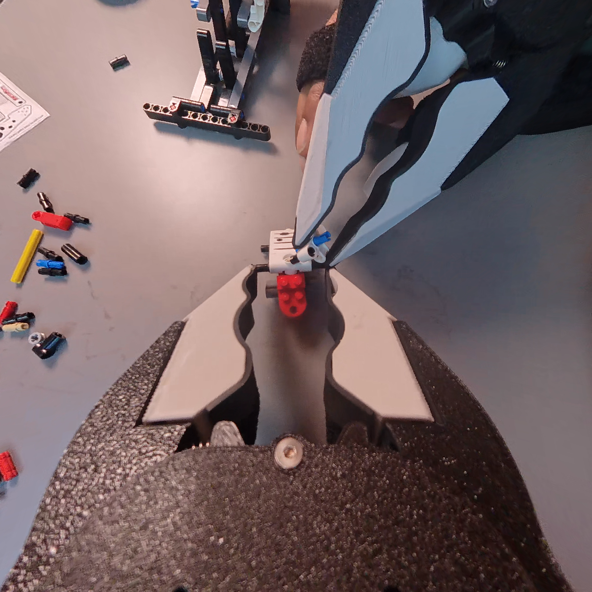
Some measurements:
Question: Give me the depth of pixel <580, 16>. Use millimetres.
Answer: 92

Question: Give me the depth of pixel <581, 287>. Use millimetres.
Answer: 165

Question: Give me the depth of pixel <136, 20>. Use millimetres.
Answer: 237

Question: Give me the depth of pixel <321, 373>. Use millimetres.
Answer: 153

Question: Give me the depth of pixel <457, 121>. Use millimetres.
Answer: 105

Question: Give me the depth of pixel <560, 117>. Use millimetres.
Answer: 188

